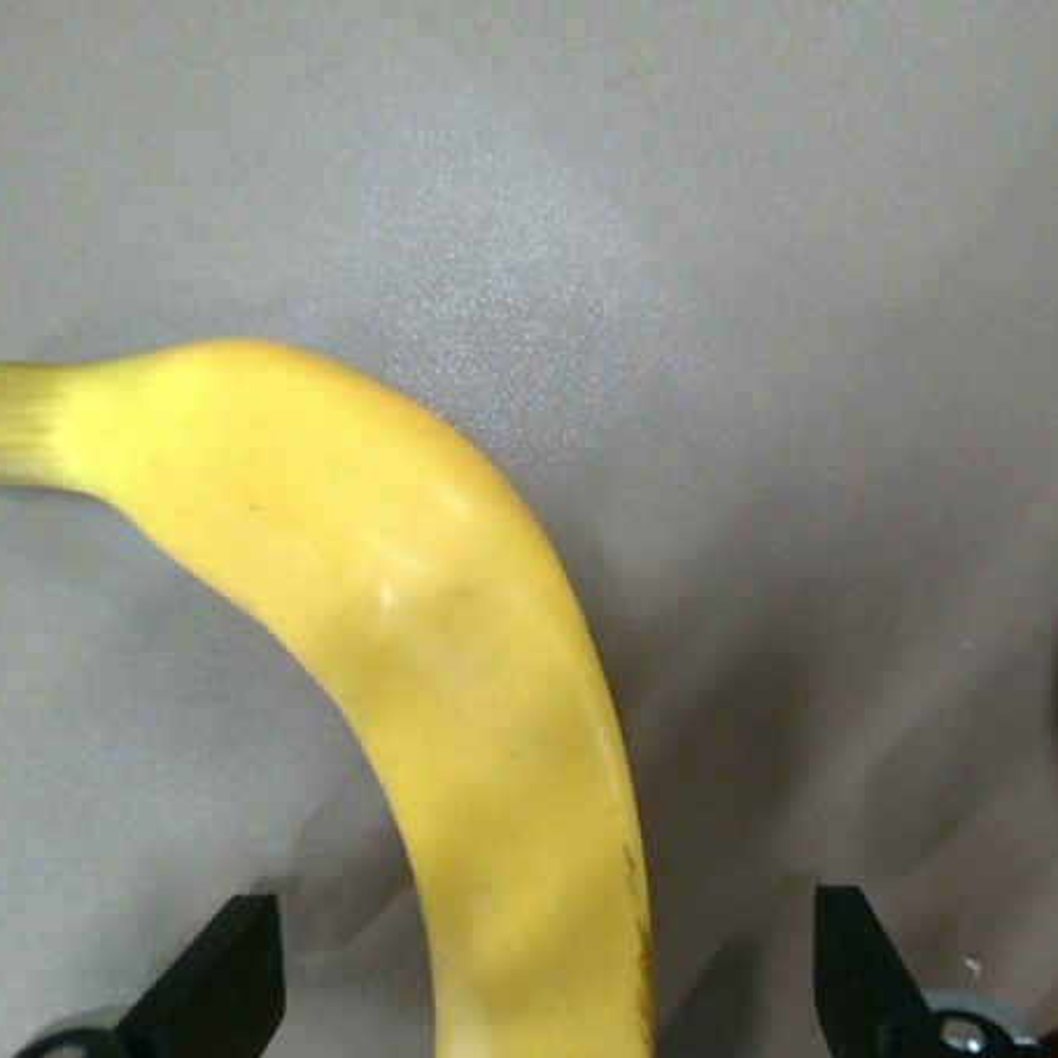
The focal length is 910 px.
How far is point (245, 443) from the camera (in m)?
0.12
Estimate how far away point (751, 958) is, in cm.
15.6
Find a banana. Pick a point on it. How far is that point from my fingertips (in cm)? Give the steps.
Where the fingertips would meet: pixel (554, 910), depth ~ 16.4 cm
Banana: pixel (301, 483), depth ~ 11.6 cm
Ahead = object depth - fingertip depth = 11.6 - 16.4 = -4.8 cm
Right of the fingertips ~ -3.0 cm
Down from the fingertips ~ -7.3 cm
Straight-line distance = sqrt(ahead**2 + right**2 + down**2) = sqrt((-4.8)**2 + (-3.0)**2 + (-7.3)**2) = 9.2 cm
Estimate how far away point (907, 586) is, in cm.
15.3
